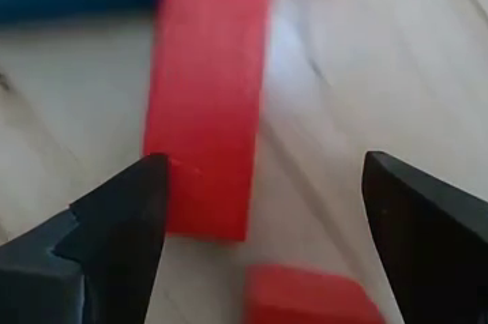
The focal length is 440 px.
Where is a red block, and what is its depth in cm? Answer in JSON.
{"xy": [210, 40], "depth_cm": 11.0}
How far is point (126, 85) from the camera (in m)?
0.129
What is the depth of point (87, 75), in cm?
13.0
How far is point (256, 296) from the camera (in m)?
0.102
